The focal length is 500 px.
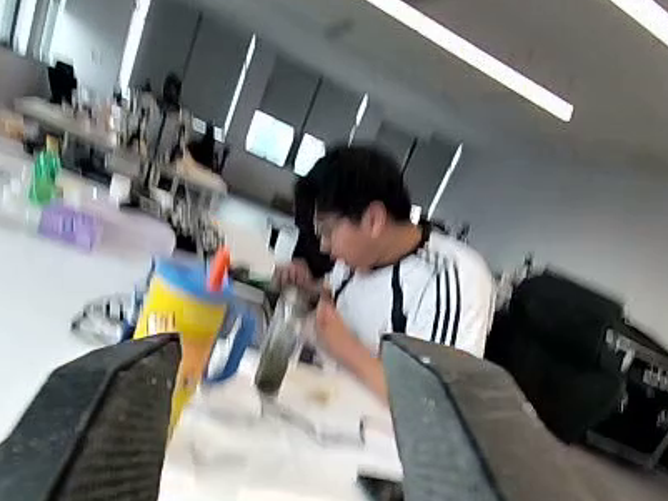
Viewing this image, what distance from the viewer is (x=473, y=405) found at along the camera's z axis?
67mm

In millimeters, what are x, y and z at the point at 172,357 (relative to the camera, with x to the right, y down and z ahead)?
(-31, 20, 92)

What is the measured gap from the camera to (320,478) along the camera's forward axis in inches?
24.45

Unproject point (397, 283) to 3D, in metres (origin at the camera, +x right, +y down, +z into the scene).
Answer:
(0.144, 0.080, 1.186)

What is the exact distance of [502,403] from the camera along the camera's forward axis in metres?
0.068

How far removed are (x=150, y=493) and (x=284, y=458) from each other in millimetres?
598

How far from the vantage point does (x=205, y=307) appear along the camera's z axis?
0.490 m

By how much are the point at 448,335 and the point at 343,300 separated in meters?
0.298

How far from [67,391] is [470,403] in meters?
0.055

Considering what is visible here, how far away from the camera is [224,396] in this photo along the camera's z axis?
0.668 m

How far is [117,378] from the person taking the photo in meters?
0.068

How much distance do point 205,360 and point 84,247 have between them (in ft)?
2.443

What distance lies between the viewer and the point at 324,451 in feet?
2.263

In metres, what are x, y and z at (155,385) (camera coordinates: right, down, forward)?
(-0.031, 0.023, 0.082)

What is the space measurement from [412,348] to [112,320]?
823mm

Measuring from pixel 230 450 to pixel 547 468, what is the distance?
0.596 m

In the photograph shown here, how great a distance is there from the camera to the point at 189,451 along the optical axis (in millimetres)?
553

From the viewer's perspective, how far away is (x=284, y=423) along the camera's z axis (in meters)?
0.716
